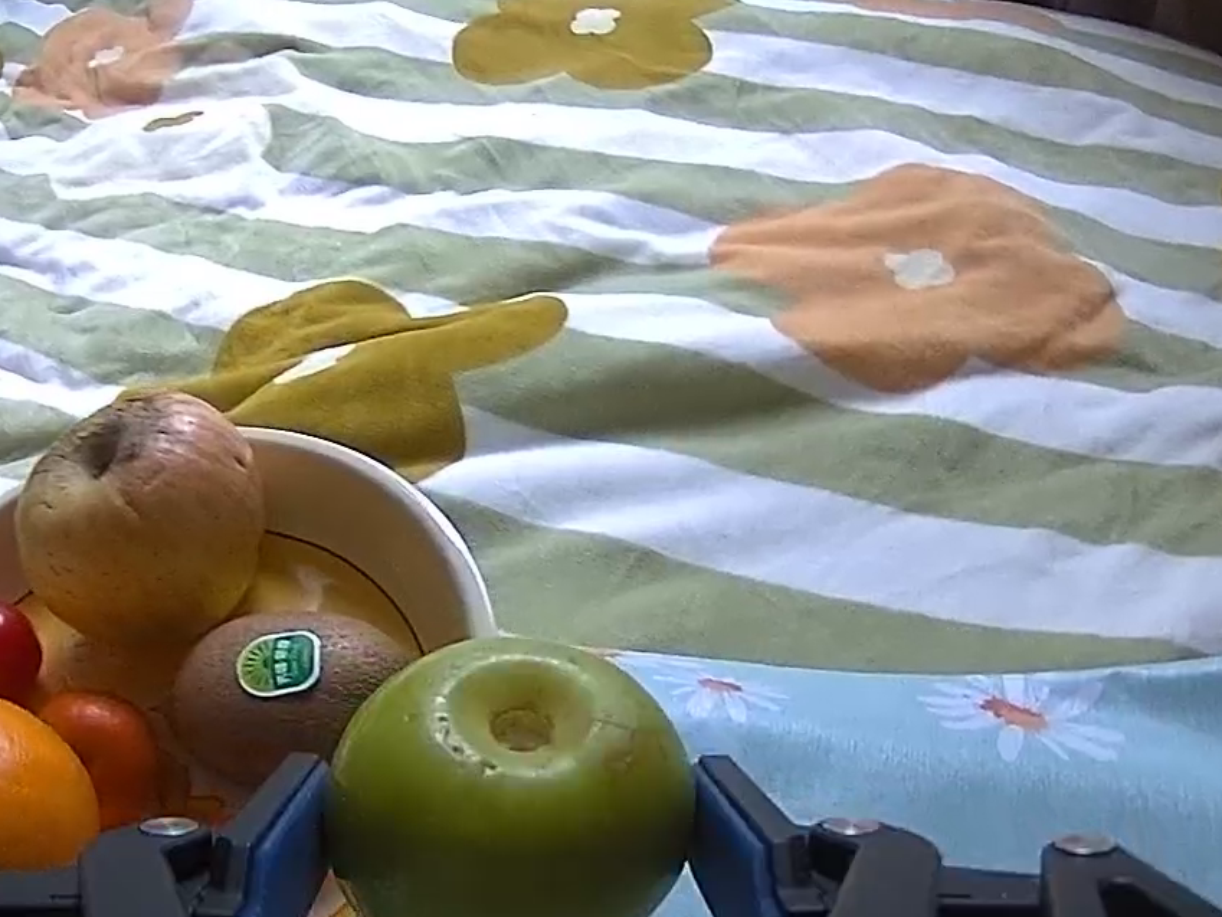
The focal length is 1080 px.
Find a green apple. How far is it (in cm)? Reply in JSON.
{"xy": [514, 796], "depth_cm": 11.8}
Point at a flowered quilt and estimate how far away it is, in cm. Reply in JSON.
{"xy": [777, 323], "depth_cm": 64.0}
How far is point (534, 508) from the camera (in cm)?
57.6
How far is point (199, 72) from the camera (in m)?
1.03
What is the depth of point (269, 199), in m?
0.86
